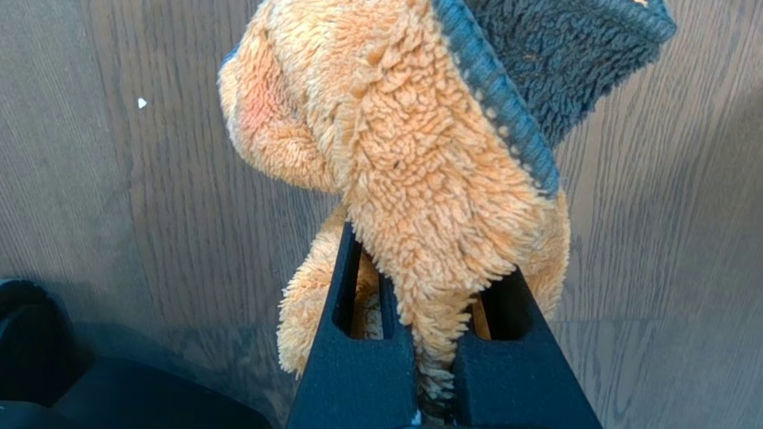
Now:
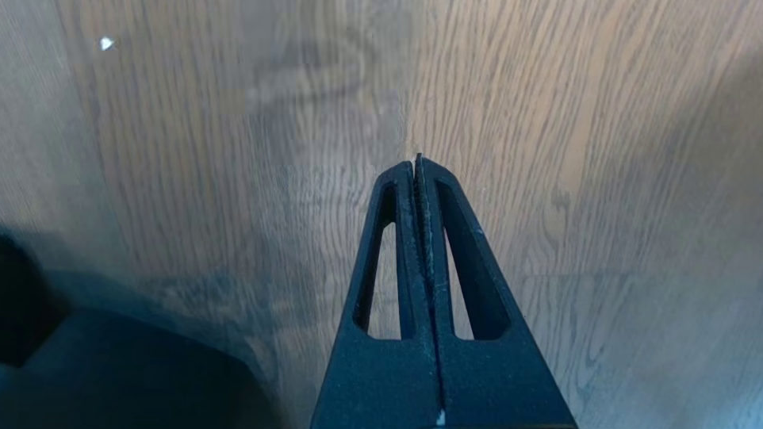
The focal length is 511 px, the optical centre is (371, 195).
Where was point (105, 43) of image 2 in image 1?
[141, 102]
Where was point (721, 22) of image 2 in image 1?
[712, 67]
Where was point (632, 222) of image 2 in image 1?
[647, 264]
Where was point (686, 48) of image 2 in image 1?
[682, 93]
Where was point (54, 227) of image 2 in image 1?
[83, 277]
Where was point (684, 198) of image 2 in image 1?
[696, 239]
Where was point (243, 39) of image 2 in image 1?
hidden
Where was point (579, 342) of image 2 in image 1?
[604, 393]
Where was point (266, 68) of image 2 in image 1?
hidden
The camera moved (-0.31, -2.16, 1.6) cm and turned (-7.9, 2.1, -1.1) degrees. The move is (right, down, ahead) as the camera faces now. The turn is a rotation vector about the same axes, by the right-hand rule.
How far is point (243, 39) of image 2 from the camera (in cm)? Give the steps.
In image 1: hidden, so can't triangulate
Depth by eye: about 38.0 cm
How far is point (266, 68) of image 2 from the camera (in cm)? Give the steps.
In image 1: hidden, so can't triangulate
Depth by eye: about 39.3 cm
